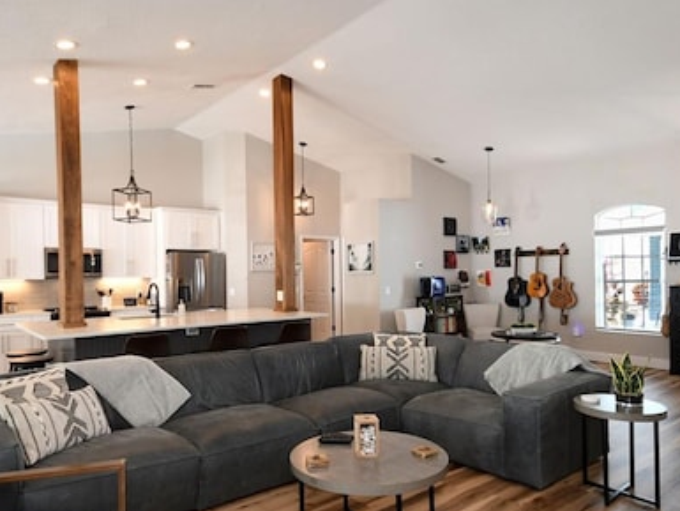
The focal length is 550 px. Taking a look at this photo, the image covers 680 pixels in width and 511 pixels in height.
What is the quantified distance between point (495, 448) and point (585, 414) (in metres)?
0.58

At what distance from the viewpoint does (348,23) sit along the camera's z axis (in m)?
5.15

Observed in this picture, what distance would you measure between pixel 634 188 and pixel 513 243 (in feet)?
6.62

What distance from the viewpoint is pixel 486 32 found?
5.08 meters

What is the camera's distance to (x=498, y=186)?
30.5 feet

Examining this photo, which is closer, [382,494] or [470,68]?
[382,494]

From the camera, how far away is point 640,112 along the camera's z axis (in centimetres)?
636

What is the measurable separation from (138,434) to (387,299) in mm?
5846

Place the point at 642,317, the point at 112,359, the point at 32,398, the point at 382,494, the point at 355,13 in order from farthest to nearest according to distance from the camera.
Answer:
the point at 642,317, the point at 355,13, the point at 112,359, the point at 32,398, the point at 382,494

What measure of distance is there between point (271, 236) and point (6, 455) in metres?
6.21

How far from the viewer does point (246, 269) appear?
812 cm

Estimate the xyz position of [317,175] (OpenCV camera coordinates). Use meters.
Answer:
(-0.38, -1.29, 9.11)

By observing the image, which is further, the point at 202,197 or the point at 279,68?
the point at 202,197

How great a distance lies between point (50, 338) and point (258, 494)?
227 centimetres

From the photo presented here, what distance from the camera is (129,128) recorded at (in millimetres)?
7841

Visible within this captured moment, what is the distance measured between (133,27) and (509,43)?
129 inches

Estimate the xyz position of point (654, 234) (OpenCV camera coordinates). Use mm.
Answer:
(4296, -276, 7544)

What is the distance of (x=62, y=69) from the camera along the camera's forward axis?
4830 mm

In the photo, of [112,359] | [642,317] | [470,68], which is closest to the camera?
[112,359]

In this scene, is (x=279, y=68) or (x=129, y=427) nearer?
(x=129, y=427)

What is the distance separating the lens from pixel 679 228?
719cm

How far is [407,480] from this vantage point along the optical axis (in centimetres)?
231

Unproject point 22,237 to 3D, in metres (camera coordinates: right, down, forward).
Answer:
(-4.03, -0.21, 6.93)
